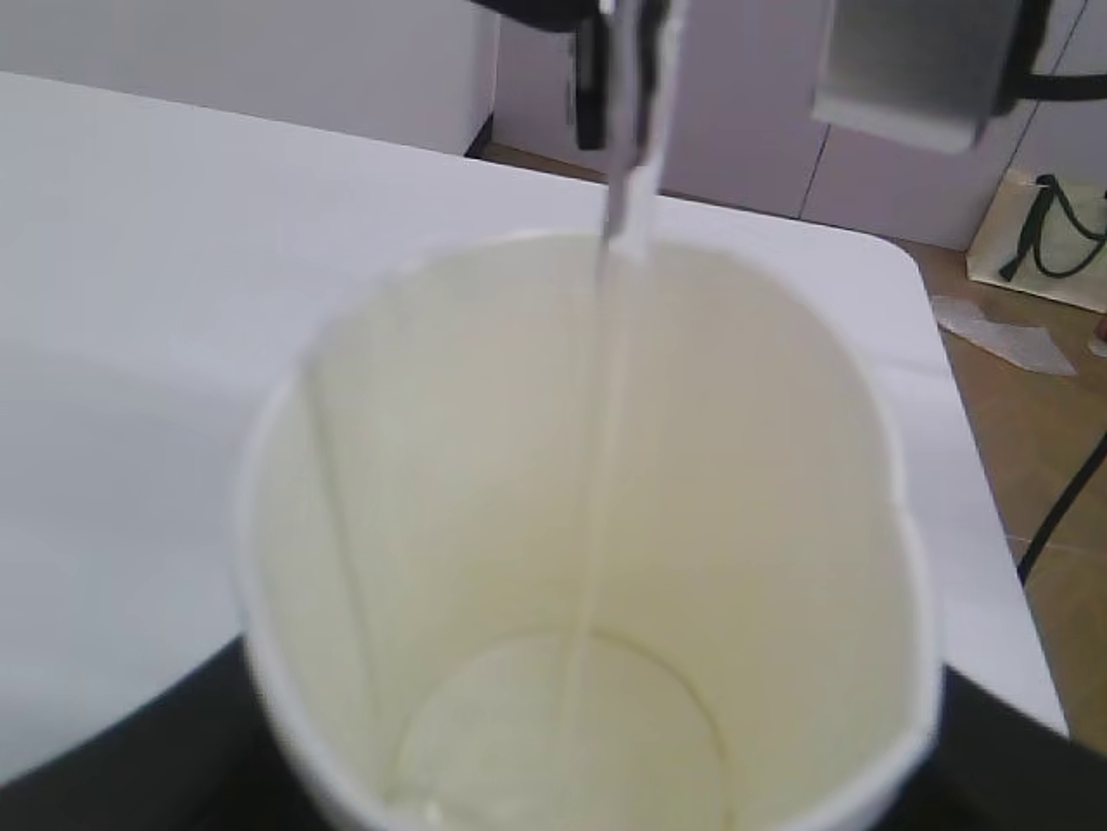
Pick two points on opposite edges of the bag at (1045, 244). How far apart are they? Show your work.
Physical span ~ 24.9 cm
Edge pixels: (1034, 294), (1060, 186)
Apparent span = sqrt((1060 - 1034)**2 + (294 - 186)**2) = 111 px
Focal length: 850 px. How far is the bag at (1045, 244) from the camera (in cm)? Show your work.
Depth = focal length * physical span / apparent span = 850 * 24.9 / 111 = 190.7 cm
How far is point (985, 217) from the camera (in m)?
2.038
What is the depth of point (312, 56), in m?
1.048
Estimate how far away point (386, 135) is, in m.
1.379
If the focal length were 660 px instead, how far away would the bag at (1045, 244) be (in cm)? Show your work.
Depth = focal length * physical span / apparent span = 660 * 24.9 / 111 = 148.1 cm
